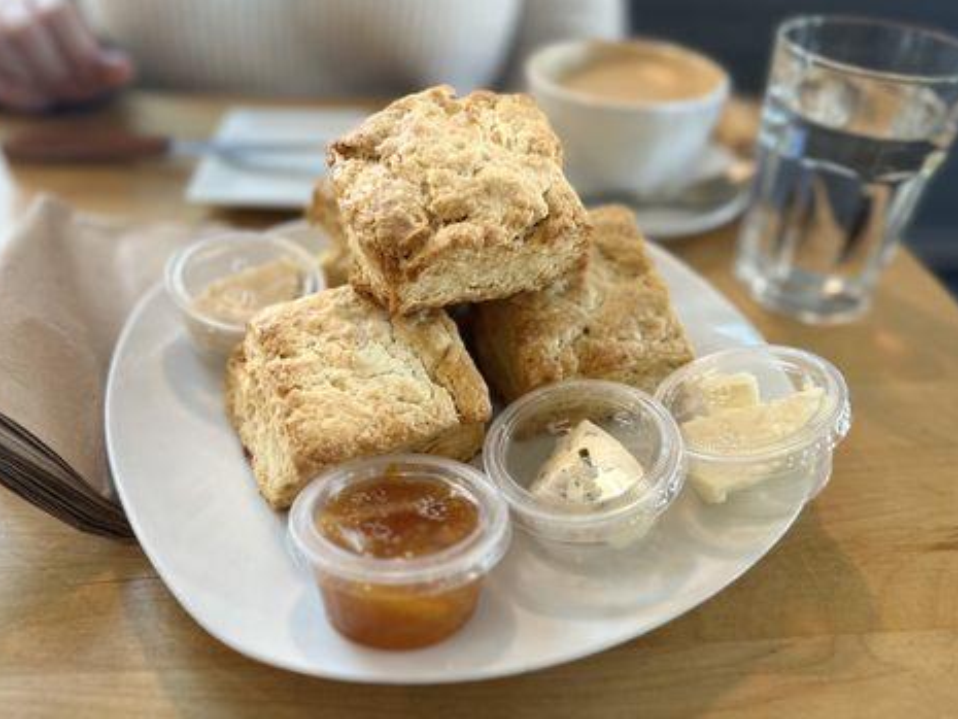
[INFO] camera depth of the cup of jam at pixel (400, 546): 16.8in
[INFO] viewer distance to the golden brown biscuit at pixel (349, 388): 18.1in
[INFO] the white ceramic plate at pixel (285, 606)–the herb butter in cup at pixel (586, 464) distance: 4.0in
